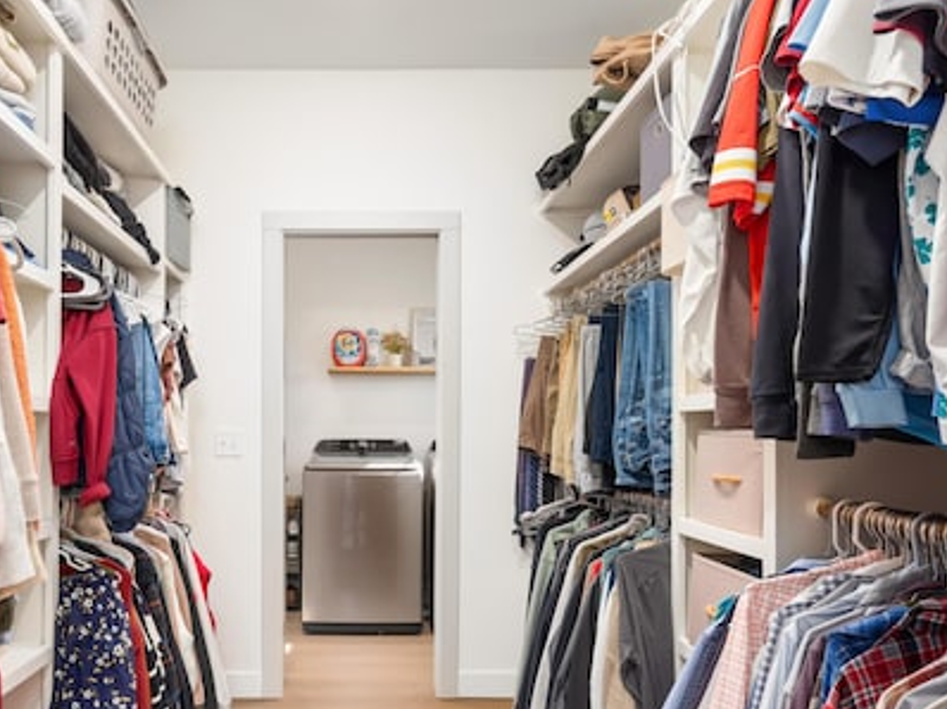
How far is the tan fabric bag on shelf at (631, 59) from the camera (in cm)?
222.5
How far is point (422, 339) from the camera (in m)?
4.832
